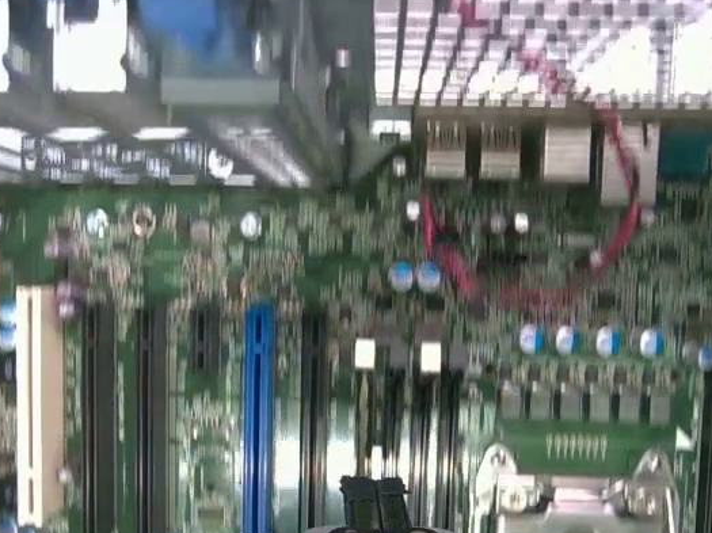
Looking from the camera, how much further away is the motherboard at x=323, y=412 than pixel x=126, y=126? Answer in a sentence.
The distance from the camera to the motherboard at x=323, y=412 exceeds that to pixel x=126, y=126 by 7.9 cm.
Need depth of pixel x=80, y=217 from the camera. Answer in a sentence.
From where the picture was taken, pixel x=80, y=217 is about 20.1 cm away.
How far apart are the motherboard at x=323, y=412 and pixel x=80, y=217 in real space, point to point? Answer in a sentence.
Between the motherboard at x=323, y=412 and pixel x=80, y=217, the distance is 11.8 cm.
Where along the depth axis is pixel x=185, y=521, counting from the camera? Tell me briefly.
Looking through the camera, pixel x=185, y=521 is about 19.7 cm away.
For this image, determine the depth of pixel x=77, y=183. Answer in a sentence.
From where the picture was taken, pixel x=77, y=183 is about 19.5 cm away.
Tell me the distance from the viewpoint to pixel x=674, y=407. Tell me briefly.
The camera's distance to pixel x=674, y=407 comes out to 19.1 cm.
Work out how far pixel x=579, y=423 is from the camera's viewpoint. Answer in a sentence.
Relative to the camera, pixel x=579, y=423 sits at a depth of 19.2 cm.
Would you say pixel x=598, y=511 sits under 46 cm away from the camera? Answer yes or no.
Yes.
